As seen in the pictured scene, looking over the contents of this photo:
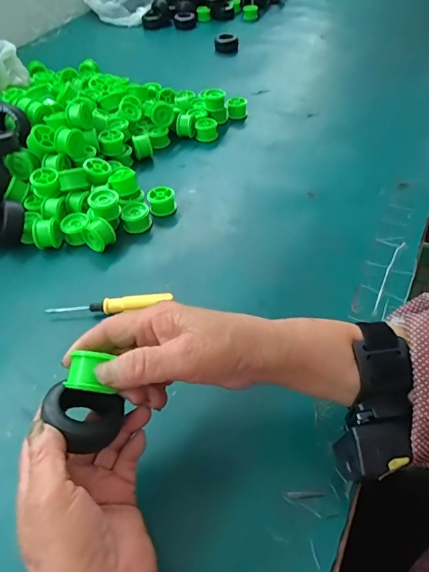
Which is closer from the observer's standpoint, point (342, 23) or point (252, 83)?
point (252, 83)

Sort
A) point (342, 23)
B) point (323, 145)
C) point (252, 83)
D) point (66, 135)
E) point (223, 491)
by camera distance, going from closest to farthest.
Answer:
point (223, 491), point (66, 135), point (323, 145), point (252, 83), point (342, 23)

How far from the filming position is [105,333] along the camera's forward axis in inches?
10.91

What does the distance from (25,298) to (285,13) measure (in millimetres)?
1005

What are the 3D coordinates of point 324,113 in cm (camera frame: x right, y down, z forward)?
(17.6, -27.6, 69.1)

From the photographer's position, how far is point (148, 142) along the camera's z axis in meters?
0.607

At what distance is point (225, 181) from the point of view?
0.566 m

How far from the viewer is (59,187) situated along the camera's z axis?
0.513 metres

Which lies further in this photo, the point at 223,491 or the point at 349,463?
the point at 223,491

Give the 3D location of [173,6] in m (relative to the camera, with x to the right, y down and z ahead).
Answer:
(-0.101, -0.688, 1.073)

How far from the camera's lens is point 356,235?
0.485 meters

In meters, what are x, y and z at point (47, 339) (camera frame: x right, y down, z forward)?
(-0.160, 0.052, 0.412)

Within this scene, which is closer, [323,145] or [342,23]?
[323,145]

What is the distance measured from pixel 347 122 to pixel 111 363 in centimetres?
57.2

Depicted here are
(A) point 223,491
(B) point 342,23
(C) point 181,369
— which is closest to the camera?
(C) point 181,369

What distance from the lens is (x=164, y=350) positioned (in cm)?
24.7

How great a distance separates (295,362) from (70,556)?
0.524ft

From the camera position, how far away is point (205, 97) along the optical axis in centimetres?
67.3

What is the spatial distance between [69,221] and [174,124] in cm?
25.4

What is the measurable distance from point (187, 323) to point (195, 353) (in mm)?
24

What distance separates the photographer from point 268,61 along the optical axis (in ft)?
2.827

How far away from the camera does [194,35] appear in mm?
983

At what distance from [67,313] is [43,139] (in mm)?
240
